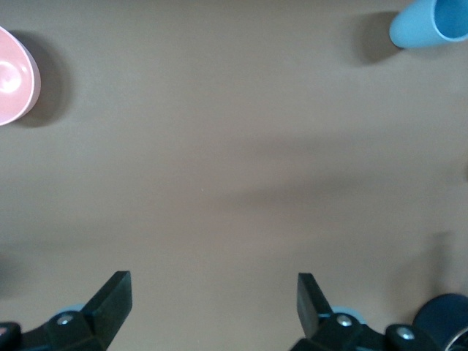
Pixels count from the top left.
Q1. Find the left/right offset of the light-blue cup at x=429, y=22 relative to the tips of the gripper.
A1. 27.6 cm right

Q2. How far forward must the end effector still travel before its fingertips draw level with the pink bowl at x=20, y=78?
A2. around 26.1 cm

Q3. which direction should the robot hand go, and how much, to face the pink bowl at x=20, y=78 straight on
A3. 29.5 cm left, 17.1 cm up

Q4. how far ahead of the gripper tips is the light-blue cup at x=429, y=22 along its axis
A4. around 24.4 cm

